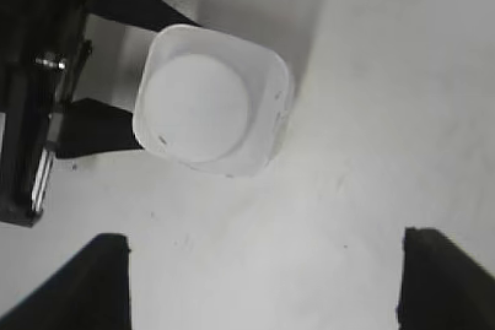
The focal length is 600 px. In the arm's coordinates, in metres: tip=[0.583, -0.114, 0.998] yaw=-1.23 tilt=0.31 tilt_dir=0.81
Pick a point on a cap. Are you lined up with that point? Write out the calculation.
Cap: at (202, 112)
Spot straight below the gripper: (314, 136)
Offset right in the image ≈ -0.034 m
Offset up in the image ≈ 0.025 m
Image right, in the arm's axes = (cos(yaw), sin(yaw)) = (cos(-1.23), sin(-1.23)) = (0.334, -0.942)
Image up, in the arm's axes = (-sin(yaw), cos(yaw)) = (0.942, 0.334)
Move = offset right × image right + offset up × image up = -0.034 × (0.334, -0.942) + 0.025 × (0.942, 0.334) = (0.012, 0.040) m
Target = tip + move = (0.583, -0.114) + (0.012, 0.040) = (0.595, -0.074) m
Length of the move = √(0.012² + 0.040²) = 0.042 m
Lined up (within 0.02 m)? 0.042 ≥ 0.02, so no
